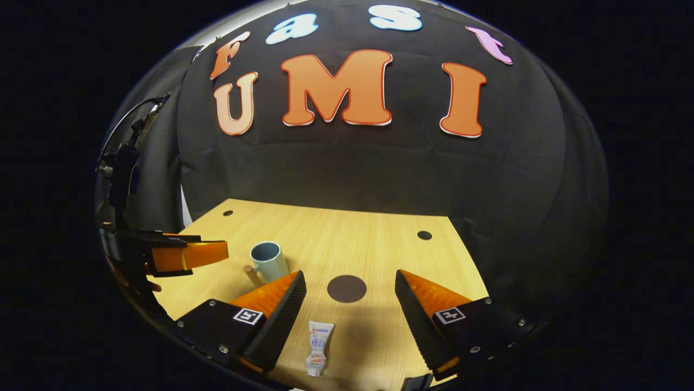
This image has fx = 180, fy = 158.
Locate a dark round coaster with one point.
(346, 288)
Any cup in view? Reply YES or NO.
YES
